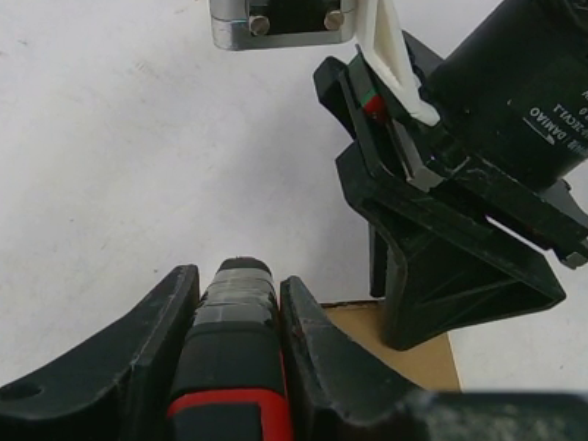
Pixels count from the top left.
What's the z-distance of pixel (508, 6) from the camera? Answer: 0.171 m
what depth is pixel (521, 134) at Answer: 0.173 m
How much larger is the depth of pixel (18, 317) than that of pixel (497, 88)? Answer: 0.116 m
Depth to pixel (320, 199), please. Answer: 0.348 m
